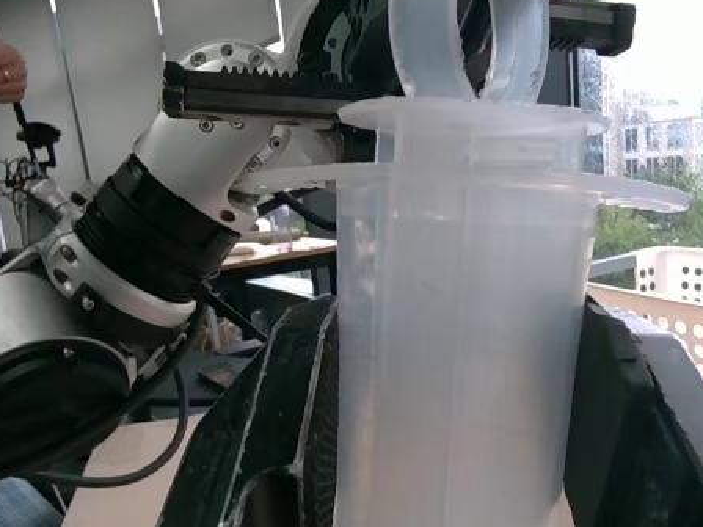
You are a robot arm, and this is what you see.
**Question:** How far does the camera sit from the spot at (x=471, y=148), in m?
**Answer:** Roughly 0.076 meters.

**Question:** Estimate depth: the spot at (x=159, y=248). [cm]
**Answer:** Roughly 26.1 centimeters.

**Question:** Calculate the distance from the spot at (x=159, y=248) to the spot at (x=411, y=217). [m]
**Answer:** Roughly 0.202 meters.

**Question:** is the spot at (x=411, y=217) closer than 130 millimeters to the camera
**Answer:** Yes.

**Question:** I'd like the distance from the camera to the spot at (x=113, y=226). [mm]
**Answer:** Roughly 260 millimeters.

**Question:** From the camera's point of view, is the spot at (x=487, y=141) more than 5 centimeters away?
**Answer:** Yes.

